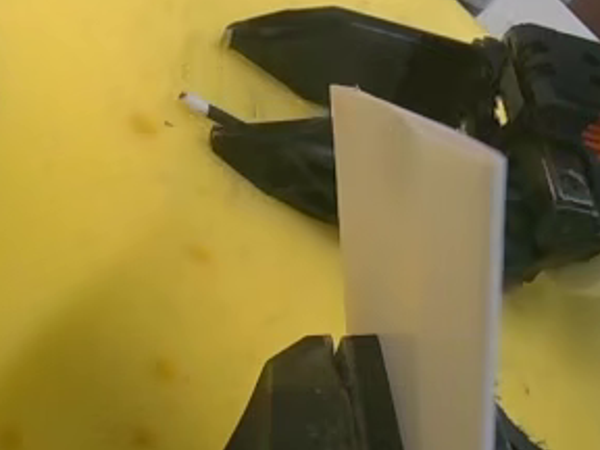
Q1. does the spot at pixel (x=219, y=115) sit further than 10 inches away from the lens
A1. No

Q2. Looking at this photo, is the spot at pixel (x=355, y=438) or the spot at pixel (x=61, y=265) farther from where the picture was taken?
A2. The spot at pixel (x=61, y=265)

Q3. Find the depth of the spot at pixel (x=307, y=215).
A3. ~7.6 inches

